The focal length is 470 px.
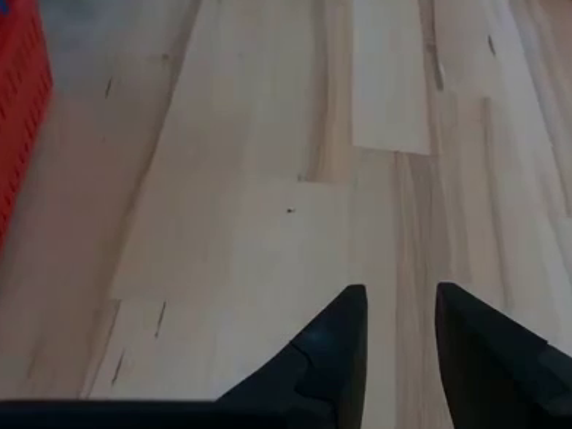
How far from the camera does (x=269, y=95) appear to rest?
25.7cm

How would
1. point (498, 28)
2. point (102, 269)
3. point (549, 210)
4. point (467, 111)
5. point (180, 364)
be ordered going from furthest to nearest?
point (498, 28)
point (467, 111)
point (549, 210)
point (102, 269)
point (180, 364)

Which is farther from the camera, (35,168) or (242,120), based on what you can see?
(242,120)

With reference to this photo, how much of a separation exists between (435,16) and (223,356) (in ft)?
0.834

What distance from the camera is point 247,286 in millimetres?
196

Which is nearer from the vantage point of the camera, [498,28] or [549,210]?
[549,210]

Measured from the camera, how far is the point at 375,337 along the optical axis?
0.604 feet

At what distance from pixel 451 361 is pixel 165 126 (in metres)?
0.193

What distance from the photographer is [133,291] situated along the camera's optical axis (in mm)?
194

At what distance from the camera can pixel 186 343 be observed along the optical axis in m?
0.183

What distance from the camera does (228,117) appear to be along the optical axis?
247mm

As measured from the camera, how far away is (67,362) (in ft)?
0.585

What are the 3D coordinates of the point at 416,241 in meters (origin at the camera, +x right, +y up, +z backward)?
(0.060, -0.012, -0.209)

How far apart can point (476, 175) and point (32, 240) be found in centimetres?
20.2

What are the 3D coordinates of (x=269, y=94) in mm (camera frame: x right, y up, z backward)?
(-8, 64, -258)

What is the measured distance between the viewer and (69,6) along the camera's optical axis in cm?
28.9

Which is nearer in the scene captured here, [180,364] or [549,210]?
[180,364]

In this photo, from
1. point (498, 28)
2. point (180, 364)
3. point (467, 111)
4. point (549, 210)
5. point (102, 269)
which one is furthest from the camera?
point (498, 28)

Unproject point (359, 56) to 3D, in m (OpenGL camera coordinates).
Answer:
(0.044, 0.094, -0.279)

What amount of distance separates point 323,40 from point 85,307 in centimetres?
19.5

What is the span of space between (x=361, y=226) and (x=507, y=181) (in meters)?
0.084

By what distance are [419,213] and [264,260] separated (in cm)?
7.6

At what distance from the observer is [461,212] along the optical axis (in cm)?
21.9
